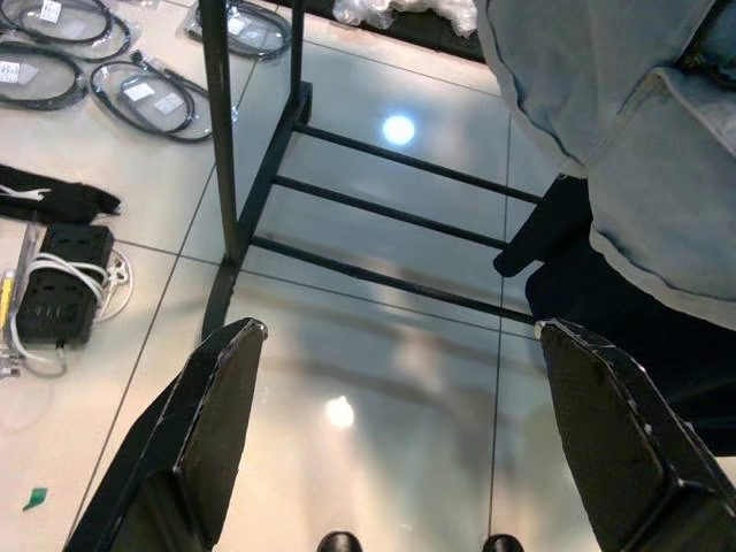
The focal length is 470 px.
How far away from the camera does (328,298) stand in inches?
31.90

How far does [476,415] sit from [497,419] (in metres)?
0.04

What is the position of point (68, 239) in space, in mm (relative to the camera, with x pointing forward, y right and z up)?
(738, -482, 53)

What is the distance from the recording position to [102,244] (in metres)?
0.75

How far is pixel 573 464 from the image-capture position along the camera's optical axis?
9.3cm

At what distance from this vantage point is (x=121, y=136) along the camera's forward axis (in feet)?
2.83

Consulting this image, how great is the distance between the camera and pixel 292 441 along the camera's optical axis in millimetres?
713

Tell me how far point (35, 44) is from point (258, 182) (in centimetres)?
58.0

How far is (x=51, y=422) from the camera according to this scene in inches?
26.25

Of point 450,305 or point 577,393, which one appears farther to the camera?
point 450,305

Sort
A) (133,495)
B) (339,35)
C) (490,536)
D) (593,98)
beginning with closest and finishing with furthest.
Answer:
1. (133,495)
2. (593,98)
3. (490,536)
4. (339,35)

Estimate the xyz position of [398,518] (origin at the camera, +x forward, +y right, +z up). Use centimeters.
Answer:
(70.0, 4.2, -37.1)

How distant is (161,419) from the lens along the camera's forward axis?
2.89 inches

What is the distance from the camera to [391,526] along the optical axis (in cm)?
69.4

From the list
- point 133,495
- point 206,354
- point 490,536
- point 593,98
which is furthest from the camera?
point 490,536

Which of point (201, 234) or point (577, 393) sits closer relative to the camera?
point (577, 393)

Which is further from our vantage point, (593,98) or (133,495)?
(593,98)

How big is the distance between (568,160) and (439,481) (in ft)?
1.81

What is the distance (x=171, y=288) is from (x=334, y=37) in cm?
67.0

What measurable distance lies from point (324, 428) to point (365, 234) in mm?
346

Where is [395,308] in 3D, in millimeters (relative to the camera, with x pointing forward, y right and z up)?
(826, 43, -63)

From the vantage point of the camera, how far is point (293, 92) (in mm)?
758

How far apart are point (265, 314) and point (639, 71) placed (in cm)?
63.0
